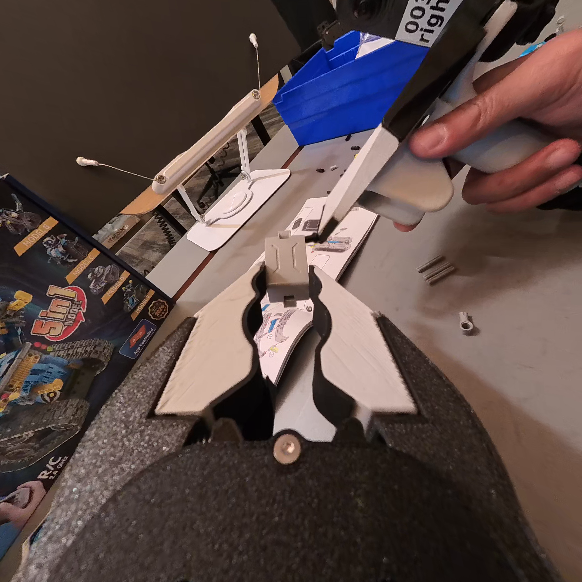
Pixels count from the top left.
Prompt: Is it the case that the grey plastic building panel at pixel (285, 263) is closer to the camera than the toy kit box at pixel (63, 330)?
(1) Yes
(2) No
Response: 1

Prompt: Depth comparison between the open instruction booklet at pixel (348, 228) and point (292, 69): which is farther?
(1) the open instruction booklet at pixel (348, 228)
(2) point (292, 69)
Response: 2

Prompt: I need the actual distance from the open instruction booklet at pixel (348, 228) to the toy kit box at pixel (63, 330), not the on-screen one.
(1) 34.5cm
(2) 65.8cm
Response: 1

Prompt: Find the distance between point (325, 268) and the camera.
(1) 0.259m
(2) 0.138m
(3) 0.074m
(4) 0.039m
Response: 1

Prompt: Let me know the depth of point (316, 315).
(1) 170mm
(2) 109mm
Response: 2

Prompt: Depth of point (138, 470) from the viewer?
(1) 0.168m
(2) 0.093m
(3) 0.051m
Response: 3

